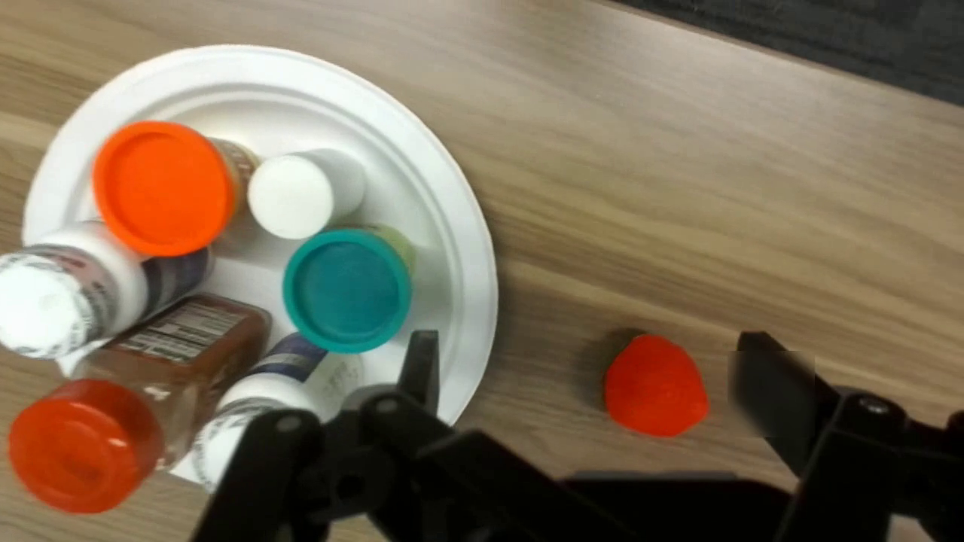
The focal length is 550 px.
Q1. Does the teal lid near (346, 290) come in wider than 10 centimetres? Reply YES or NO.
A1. NO

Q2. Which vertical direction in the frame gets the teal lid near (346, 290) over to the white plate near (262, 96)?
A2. up

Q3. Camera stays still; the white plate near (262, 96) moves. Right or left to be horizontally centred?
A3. right

